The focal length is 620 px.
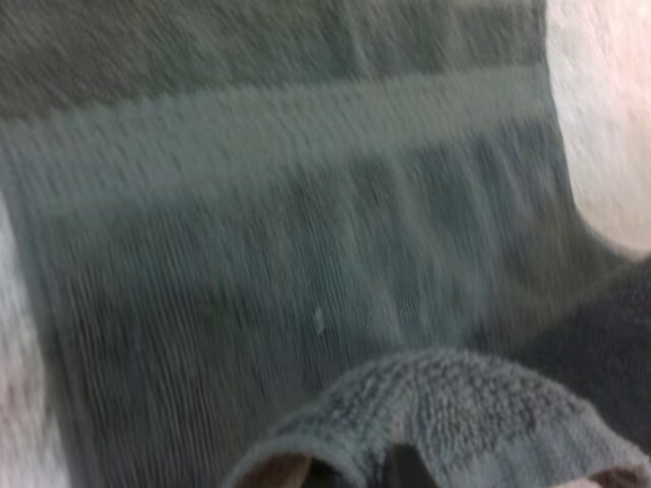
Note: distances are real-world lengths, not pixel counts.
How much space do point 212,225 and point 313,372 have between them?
4.0cm

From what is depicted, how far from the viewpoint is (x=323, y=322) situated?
144mm

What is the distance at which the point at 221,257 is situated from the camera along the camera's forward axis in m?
0.131

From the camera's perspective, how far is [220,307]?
0.129 metres

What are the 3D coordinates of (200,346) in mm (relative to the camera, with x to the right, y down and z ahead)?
(-28, 19, 126)

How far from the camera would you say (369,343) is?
15.1 centimetres

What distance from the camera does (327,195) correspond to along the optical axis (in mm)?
149

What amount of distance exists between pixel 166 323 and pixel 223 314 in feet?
0.040

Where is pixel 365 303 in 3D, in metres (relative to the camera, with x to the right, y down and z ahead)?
(0.006, 0.012, 0.152)

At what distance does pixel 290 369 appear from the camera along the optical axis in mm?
137

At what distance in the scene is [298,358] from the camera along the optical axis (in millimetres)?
139

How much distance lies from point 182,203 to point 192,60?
0.032m

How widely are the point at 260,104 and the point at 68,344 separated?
2.62 inches

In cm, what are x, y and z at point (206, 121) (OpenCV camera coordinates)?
(-2.9, -2.9, 13.4)

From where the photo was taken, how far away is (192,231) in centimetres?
12.8

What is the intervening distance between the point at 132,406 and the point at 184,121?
2.30 inches

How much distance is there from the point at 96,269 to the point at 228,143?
0.040 m

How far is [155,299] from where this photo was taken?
0.398 ft
